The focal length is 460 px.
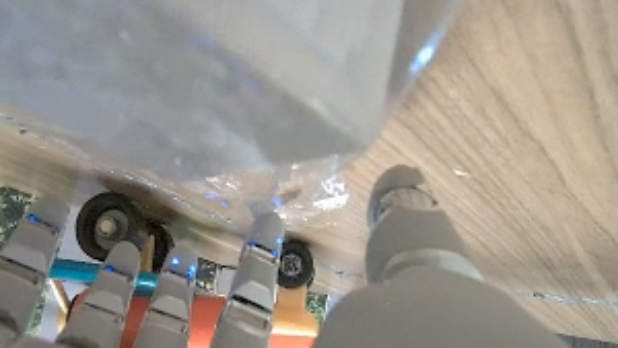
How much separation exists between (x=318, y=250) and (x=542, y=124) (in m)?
0.287

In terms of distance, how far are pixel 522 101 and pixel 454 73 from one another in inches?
0.95

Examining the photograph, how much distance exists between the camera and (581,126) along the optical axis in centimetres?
16.4

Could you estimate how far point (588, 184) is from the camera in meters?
0.200

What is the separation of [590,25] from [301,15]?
0.090m

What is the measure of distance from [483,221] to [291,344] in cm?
20.7

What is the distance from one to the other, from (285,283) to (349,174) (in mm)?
197

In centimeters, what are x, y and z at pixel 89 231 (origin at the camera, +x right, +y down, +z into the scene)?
(-19.7, 4.6, 38.0)

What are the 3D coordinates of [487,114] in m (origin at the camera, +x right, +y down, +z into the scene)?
(0.055, -0.016, 0.166)

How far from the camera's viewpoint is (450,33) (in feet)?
0.438

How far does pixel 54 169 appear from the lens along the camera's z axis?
35.9 cm

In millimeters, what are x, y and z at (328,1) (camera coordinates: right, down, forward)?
(2, -20, 64)

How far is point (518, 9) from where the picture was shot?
0.402 ft

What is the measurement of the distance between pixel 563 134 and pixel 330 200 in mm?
137

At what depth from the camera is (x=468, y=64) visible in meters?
0.143

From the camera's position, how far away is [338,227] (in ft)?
1.109

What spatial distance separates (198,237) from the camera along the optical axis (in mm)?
505

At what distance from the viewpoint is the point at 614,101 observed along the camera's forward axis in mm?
149
